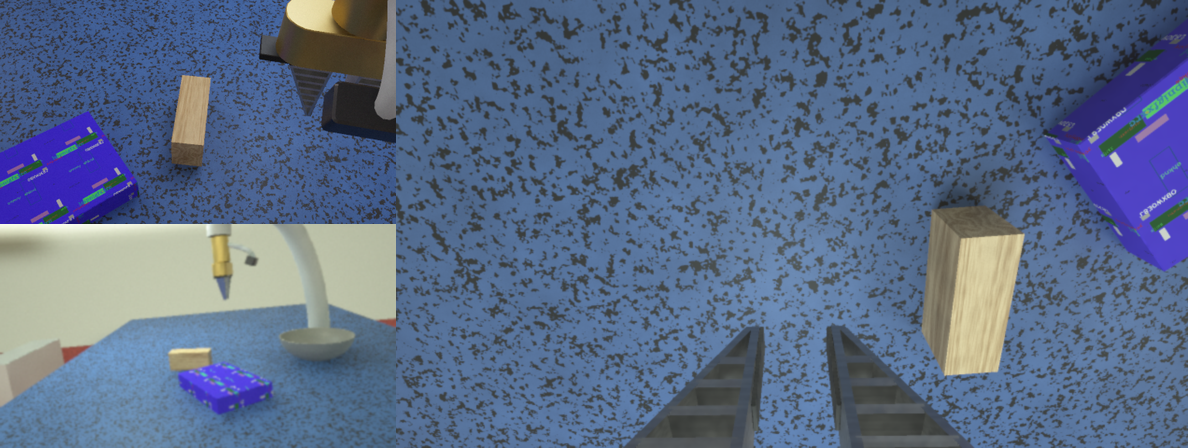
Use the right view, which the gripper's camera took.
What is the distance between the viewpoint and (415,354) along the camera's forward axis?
31.0 centimetres

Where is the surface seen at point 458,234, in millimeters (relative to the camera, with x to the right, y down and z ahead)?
(-236, 8, 269)

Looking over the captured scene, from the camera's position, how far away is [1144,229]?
9.70 inches

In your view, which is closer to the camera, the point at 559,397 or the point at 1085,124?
the point at 1085,124

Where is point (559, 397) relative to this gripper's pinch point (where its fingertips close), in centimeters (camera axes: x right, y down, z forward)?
(-20.5, 11.9, 22.4)

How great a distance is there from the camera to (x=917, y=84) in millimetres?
237

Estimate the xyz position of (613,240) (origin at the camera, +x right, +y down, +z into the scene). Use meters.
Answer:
(-0.129, 0.012, 0.274)

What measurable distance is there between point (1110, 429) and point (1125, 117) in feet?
1.066

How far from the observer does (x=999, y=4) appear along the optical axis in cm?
22.1

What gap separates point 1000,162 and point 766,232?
0.553 ft

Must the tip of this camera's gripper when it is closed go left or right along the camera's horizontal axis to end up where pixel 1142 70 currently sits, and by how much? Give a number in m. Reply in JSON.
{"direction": "right", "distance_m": 0.206}

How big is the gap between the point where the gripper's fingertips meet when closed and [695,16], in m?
0.197

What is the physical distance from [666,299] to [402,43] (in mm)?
221

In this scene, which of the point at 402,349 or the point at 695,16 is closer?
the point at 695,16

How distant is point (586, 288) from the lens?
0.290 meters

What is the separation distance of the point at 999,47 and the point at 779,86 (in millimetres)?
134

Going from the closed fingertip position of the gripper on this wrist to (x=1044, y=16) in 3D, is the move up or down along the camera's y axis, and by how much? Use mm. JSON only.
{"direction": "up", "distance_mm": 155}

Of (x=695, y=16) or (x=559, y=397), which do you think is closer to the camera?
(x=695, y=16)

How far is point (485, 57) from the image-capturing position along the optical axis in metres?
0.225

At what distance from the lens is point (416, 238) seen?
270 mm

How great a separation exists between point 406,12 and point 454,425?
1.110 ft

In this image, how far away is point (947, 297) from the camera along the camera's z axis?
0.253 m

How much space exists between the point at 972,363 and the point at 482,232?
35.8cm

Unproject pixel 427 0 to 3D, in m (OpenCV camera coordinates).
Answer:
(-0.203, -0.125, 0.213)

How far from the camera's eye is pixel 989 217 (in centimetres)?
25.3
